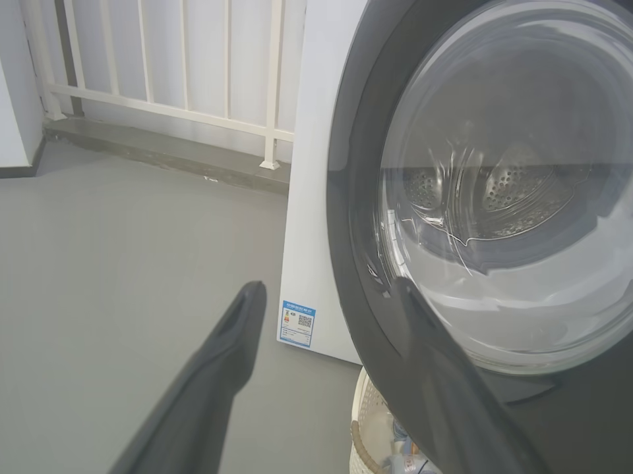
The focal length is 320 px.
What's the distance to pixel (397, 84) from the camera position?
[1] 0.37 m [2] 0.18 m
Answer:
1
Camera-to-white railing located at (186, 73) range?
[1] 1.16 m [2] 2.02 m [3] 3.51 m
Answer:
1
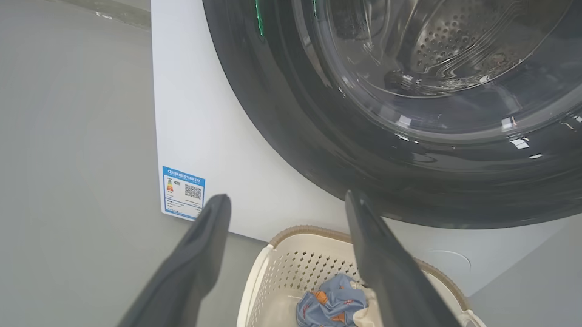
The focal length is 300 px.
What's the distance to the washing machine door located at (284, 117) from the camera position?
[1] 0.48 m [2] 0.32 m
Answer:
2
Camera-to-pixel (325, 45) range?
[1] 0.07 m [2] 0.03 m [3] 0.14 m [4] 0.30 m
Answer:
4
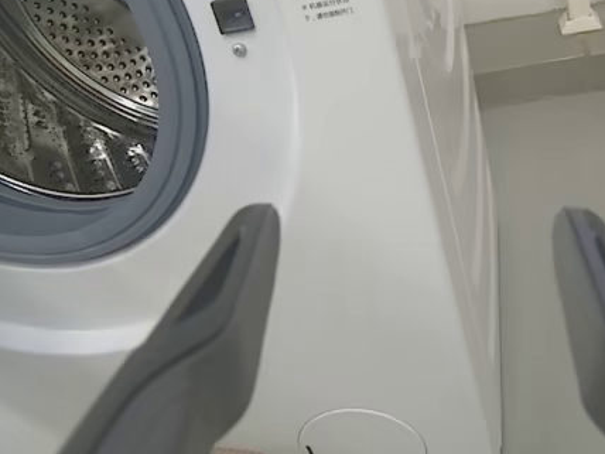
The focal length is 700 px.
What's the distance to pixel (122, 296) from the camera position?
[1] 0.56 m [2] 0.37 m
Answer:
1
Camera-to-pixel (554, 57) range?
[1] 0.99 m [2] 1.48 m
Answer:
1
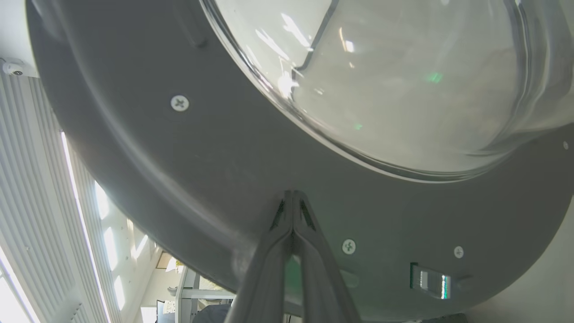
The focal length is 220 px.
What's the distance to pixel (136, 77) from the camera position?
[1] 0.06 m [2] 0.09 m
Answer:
2
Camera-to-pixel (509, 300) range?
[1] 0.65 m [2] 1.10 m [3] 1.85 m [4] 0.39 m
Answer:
4
